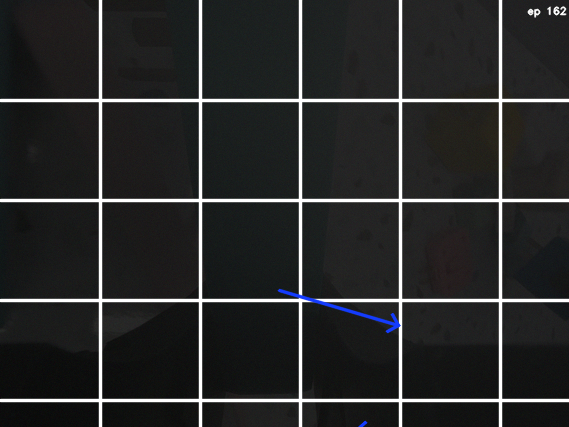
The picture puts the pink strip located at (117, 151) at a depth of 18.4 cm.
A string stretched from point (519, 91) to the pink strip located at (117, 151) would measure 47.9 cm.
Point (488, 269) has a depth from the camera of 43.1 cm.
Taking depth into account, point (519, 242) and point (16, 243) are 48.1 cm apart.
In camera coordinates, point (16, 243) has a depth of 17.6 cm.
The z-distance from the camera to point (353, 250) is 30.4 cm.
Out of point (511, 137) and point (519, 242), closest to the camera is point (511, 137).
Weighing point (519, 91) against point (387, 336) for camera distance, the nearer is point (387, 336).
